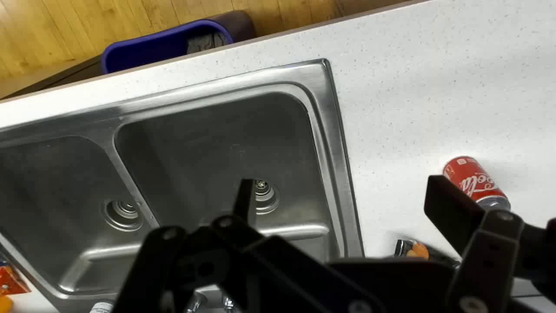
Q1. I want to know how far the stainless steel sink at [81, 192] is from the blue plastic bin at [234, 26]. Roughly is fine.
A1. Approximately 63 centimetres.

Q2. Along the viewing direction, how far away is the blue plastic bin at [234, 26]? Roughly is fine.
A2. Approximately 96 centimetres.

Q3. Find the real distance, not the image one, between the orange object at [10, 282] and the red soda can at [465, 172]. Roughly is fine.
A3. Approximately 106 centimetres.

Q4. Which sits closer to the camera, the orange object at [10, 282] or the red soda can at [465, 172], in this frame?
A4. The red soda can.

